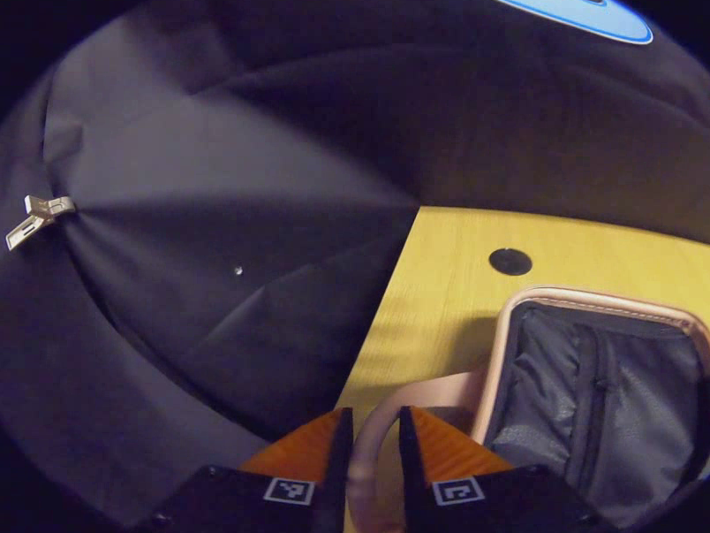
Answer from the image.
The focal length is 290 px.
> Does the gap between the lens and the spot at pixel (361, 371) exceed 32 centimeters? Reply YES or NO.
NO
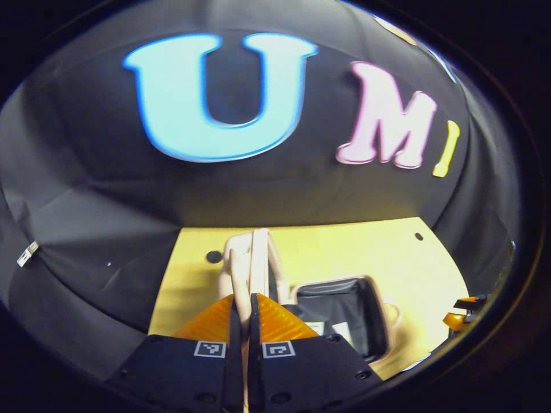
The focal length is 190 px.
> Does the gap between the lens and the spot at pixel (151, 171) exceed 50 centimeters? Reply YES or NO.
NO
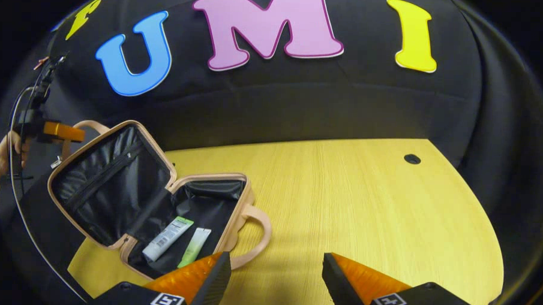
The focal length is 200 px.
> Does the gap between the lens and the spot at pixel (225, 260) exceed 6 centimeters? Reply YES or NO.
YES
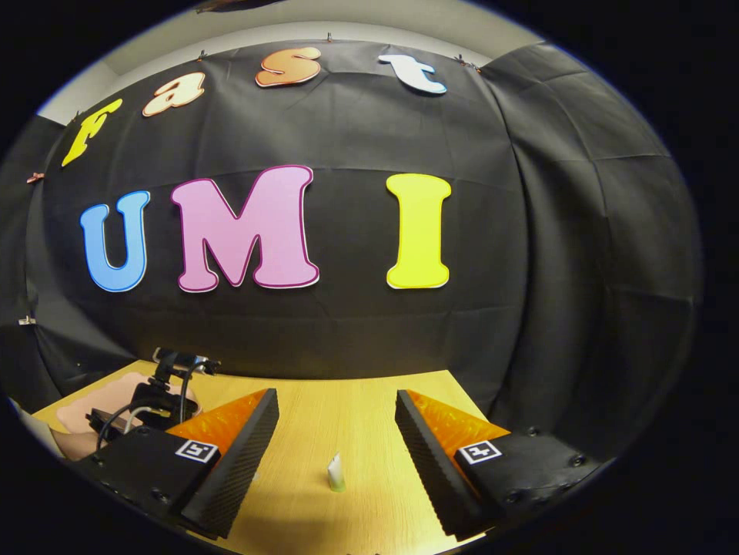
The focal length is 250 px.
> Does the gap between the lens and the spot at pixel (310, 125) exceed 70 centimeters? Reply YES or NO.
NO
